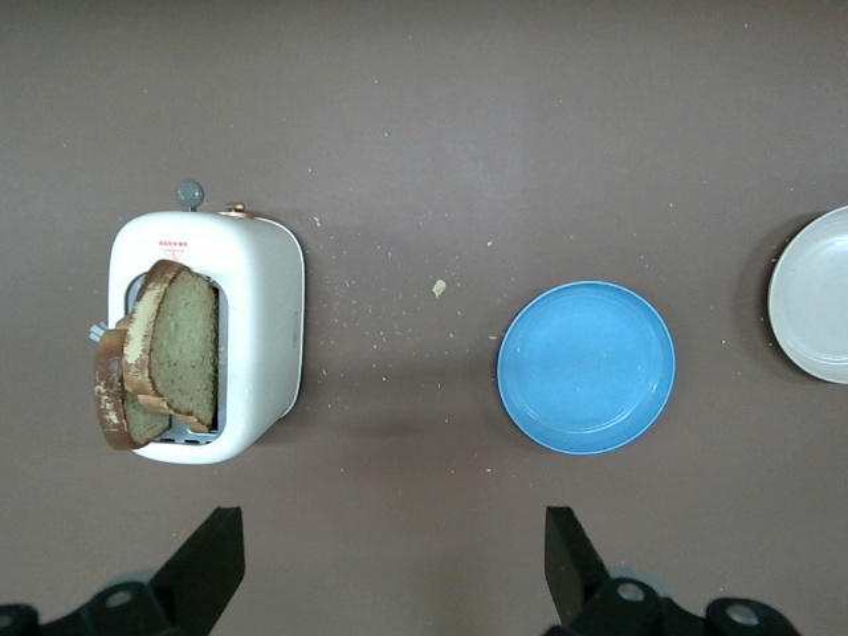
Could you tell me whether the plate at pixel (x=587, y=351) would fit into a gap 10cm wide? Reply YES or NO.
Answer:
NO
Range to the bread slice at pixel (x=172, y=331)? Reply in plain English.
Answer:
The distance between the lens and the bread slice at pixel (x=172, y=331) is 37.9cm.
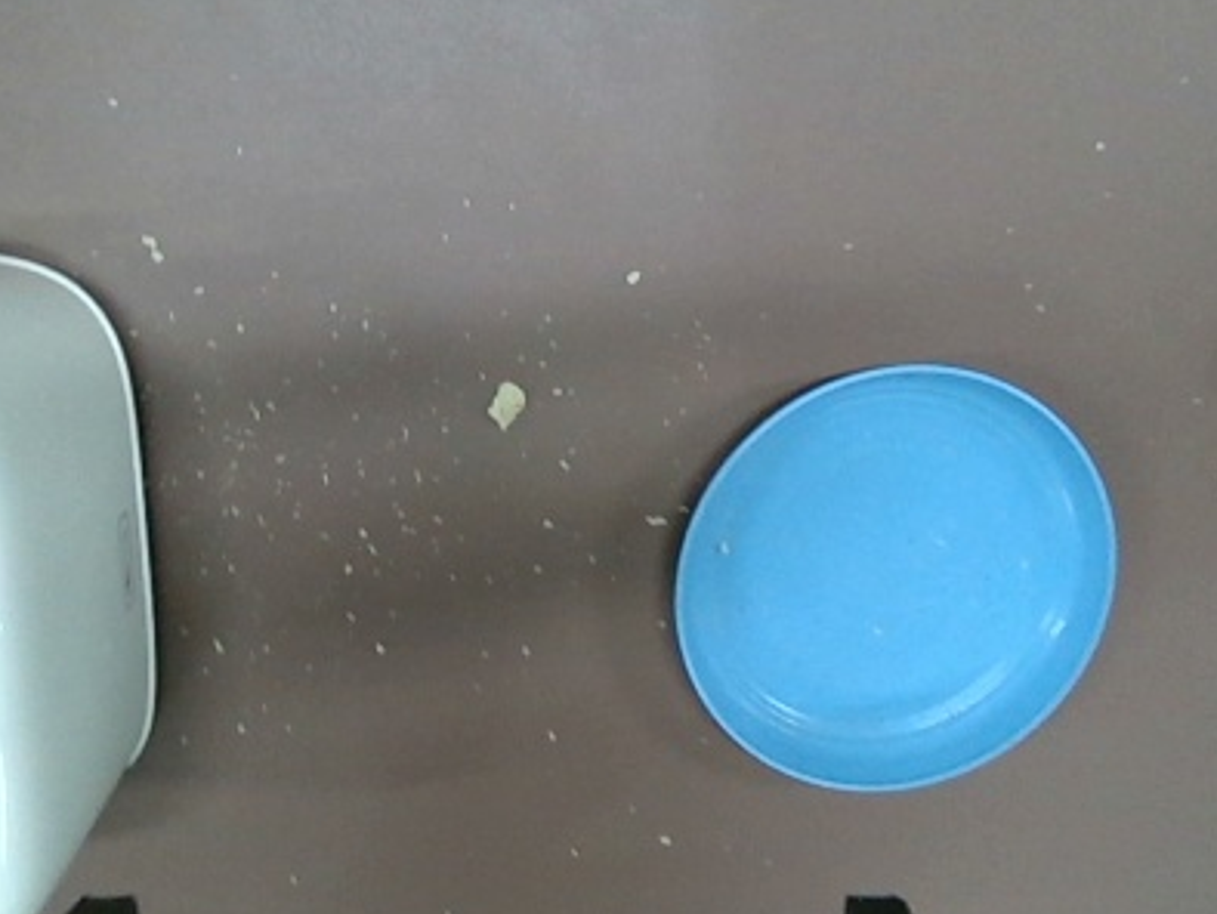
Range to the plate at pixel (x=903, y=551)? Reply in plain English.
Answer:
The distance between the lens and the plate at pixel (x=903, y=551) is 54.1cm.
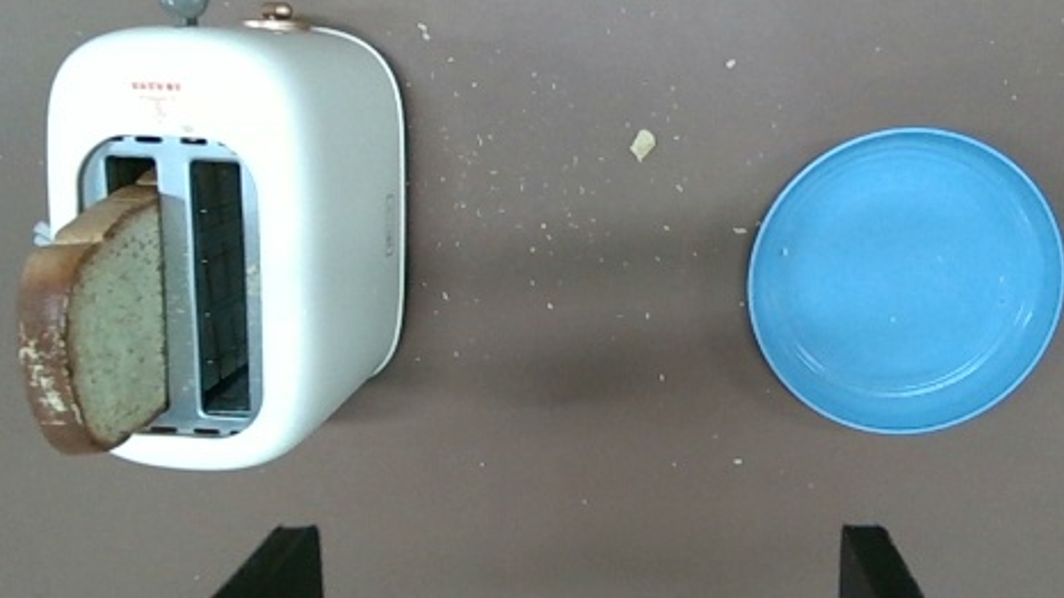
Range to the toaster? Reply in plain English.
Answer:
The distance between the lens and the toaster is 41.4cm.
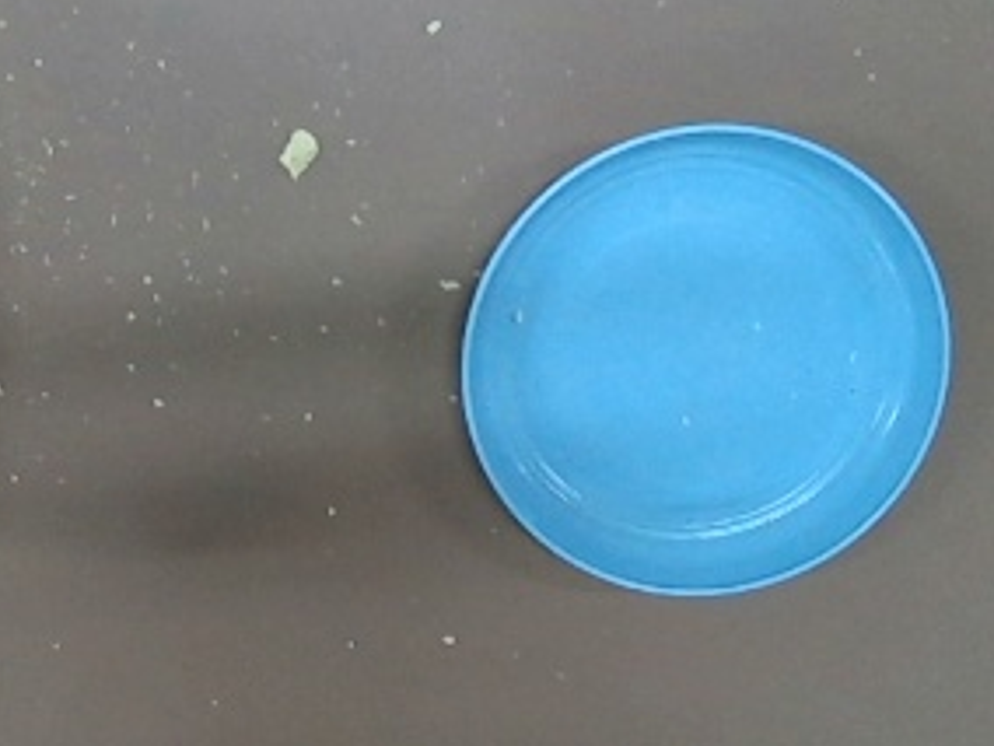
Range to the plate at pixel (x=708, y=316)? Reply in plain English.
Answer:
The distance between the lens and the plate at pixel (x=708, y=316) is 56.9cm.
